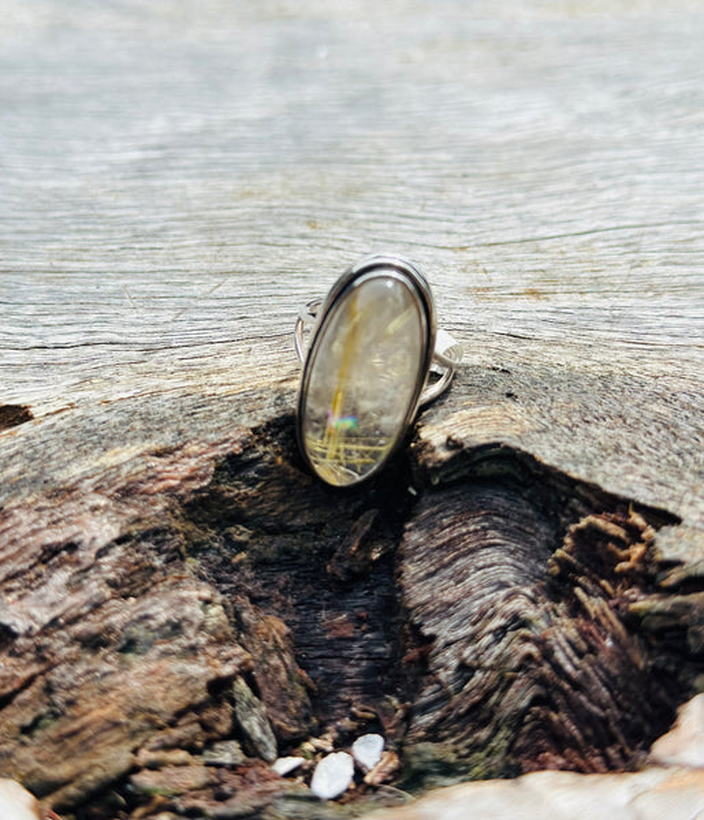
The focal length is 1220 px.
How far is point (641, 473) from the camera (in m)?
0.122
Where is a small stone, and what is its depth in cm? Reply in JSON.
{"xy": [254, 720], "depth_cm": 11.9}
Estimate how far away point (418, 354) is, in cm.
13.4
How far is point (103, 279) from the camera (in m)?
0.161
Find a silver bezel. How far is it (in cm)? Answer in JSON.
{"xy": [328, 309], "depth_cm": 13.0}
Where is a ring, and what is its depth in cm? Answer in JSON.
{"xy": [368, 368], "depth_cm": 13.5}
